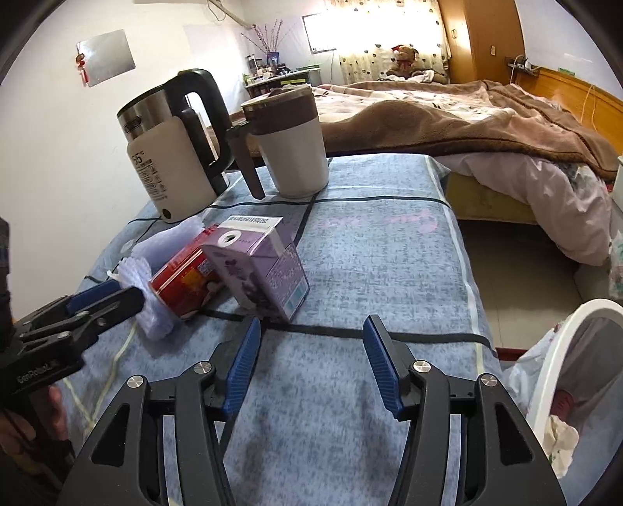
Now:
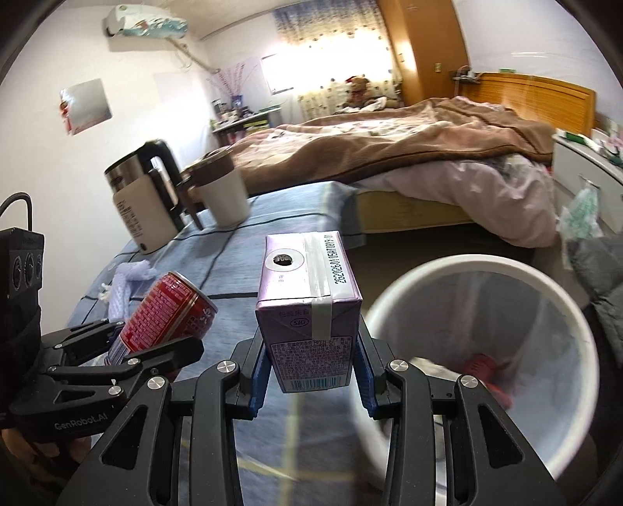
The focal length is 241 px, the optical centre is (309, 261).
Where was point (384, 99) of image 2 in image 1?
[432, 73]
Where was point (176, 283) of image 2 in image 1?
moved
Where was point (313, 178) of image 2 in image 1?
[381, 145]
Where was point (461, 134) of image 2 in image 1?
[531, 127]
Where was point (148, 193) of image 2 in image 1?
[177, 141]
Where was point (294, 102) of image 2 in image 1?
[336, 64]
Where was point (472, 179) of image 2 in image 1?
[546, 180]
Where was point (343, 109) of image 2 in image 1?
[387, 76]
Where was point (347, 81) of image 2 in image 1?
[394, 49]
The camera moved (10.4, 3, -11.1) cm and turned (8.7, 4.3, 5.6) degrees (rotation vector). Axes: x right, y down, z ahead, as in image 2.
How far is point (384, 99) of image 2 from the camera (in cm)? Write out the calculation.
Match in image 1: (432, 73)
Lens distortion: too large to triangulate
Estimated depth ≈ 201.4 cm
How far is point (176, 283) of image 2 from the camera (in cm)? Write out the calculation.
Match in image 1: it moved, so can't triangulate
Estimated depth ≈ 13.6 cm
